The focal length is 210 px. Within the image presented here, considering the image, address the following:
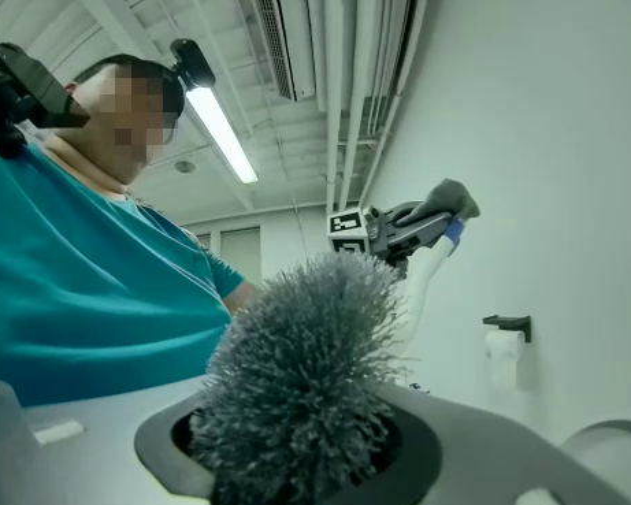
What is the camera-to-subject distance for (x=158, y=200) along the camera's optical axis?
2.41 m

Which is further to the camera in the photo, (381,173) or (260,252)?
(260,252)

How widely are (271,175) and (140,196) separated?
6.074ft

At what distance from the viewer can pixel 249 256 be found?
10.108ft

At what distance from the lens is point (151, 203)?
7.906ft

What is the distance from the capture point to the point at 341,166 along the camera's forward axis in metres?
2.17

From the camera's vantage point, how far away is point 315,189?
2978mm

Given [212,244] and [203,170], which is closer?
[203,170]

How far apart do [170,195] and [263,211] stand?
54.18 inches

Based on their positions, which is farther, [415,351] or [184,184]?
[184,184]

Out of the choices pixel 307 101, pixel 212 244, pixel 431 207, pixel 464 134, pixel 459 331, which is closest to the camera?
pixel 431 207

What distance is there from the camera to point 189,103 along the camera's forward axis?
117.8 centimetres

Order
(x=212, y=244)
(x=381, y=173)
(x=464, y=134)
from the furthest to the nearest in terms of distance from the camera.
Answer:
(x=212, y=244), (x=381, y=173), (x=464, y=134)

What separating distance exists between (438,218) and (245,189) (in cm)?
271.4

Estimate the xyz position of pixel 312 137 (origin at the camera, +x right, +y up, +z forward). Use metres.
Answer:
(-0.013, 1.222, 2.049)

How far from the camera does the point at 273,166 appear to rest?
7.785ft

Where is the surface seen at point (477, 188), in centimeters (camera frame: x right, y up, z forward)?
(70.8, 28.7, 77.5)

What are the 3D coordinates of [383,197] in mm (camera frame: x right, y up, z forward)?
(685, 548, 2001)

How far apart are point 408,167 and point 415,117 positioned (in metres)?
0.36

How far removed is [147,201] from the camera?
236.5 centimetres

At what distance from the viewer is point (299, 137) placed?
6.621 feet

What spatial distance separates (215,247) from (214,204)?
2.276ft

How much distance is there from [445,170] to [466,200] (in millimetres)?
947
